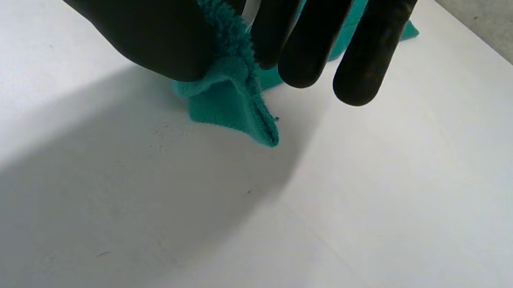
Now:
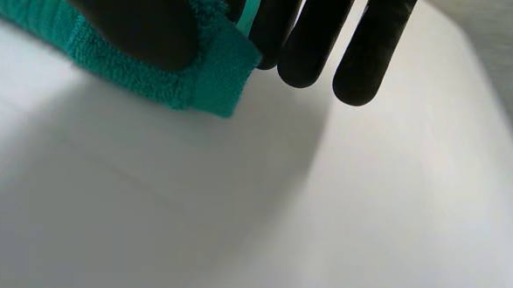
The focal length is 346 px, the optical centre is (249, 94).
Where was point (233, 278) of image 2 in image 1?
out of view
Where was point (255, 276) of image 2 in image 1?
out of view
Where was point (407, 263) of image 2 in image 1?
out of view
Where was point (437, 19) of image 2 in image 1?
out of view
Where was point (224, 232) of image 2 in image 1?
out of view
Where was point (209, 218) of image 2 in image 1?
out of view
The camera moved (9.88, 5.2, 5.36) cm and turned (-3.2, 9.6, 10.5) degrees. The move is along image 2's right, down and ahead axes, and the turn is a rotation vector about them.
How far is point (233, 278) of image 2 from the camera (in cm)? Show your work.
In image 1: out of view, so can't triangulate
Depth by eye ≈ 14.4 cm
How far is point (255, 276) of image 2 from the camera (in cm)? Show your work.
In image 1: out of view, so can't triangulate
Depth by eye ≈ 14.9 cm
